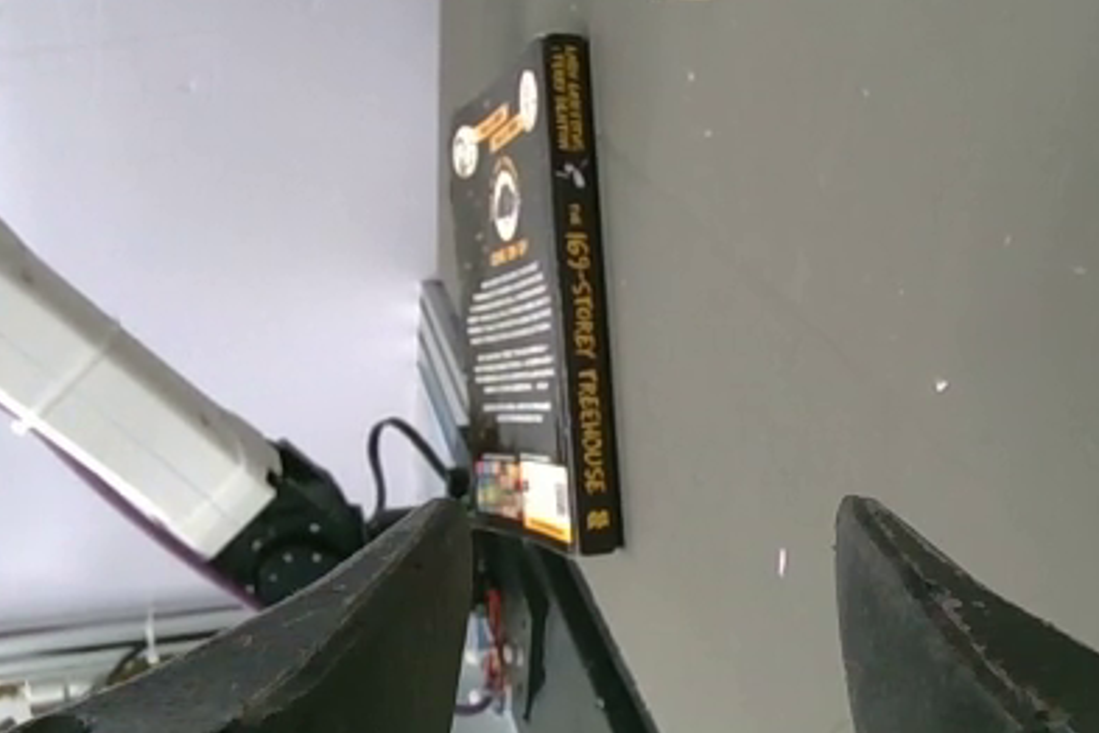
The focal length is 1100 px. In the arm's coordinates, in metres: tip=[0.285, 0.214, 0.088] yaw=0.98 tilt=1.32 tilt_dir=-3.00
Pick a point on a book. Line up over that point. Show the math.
Book: at (521, 144)
Spot straight below the gripper: (1094, 486)
Error right in the image ≈ -0.298 m
Error up in the image ≈ 0.091 m
Image right, in the arm's axes = (cos(yaw), sin(yaw)) = (cos(0.98), sin(0.98)) = (0.557, 0.830)
Image up, in the arm's axes = (-sin(yaw), cos(yaw)) = (-0.830, 0.557)
Move = error right × image right + error up × image up = -0.298 × (0.557, 0.830) + 0.091 × (-0.830, 0.557) = (-0.242, -0.197) m
Target = tip + move = (0.285, 0.214) + (-0.242, -0.197) = (0.043, 0.017) m
Length of the move = √((-0.242)² + (-0.197)²) = 0.312 m
Lined up to begin with (within 0.02 m)? 0.312 ≥ 0.02, so no
